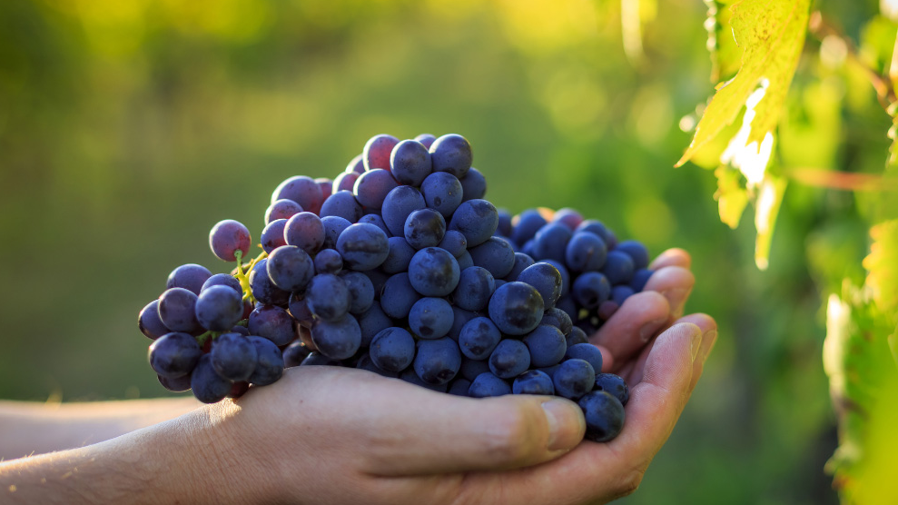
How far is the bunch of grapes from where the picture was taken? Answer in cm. 26.5 centimeters
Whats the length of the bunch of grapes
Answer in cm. 17.1 centimeters
